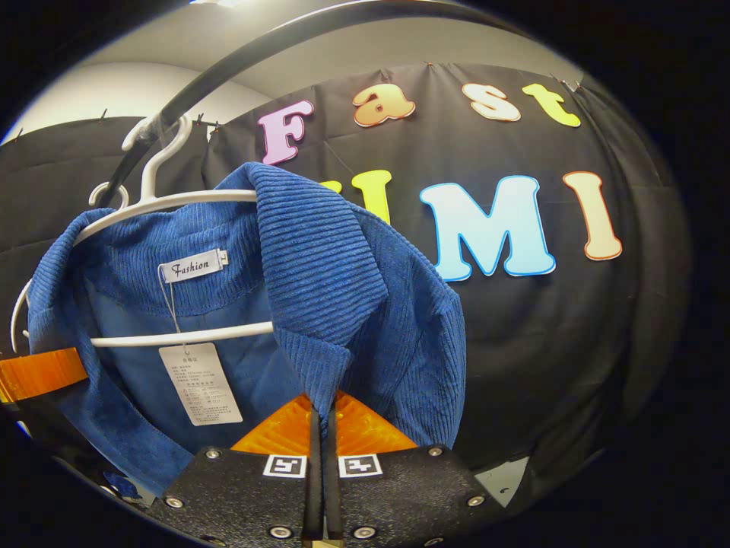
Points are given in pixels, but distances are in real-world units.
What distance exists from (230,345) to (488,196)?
76.3 cm

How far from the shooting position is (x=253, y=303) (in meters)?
0.155

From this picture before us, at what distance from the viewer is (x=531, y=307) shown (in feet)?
1.938

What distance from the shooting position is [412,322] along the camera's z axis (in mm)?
168

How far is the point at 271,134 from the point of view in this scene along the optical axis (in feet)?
2.867

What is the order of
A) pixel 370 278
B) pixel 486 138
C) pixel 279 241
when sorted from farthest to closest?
pixel 486 138 > pixel 370 278 > pixel 279 241

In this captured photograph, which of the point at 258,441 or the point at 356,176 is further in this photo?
the point at 356,176

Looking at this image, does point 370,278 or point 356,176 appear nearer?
point 370,278

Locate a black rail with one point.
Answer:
[201, 84]

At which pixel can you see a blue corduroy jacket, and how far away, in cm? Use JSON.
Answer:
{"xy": [330, 266], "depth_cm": 12.9}

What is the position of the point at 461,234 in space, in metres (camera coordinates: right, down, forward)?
(0.291, -0.131, 0.676)

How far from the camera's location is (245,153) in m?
0.915

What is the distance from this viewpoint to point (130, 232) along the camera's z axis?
113 mm

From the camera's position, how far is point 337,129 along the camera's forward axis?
802 millimetres

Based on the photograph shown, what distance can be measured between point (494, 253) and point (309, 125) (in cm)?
88.7

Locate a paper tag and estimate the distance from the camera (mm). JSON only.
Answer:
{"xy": [199, 383], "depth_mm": 145}

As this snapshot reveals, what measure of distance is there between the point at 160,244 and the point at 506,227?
766 millimetres

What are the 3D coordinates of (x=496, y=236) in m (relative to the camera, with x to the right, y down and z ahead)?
(0.394, -0.125, 0.637)

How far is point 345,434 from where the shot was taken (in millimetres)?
86

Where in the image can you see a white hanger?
(170, 202)

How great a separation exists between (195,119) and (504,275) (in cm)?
173.1
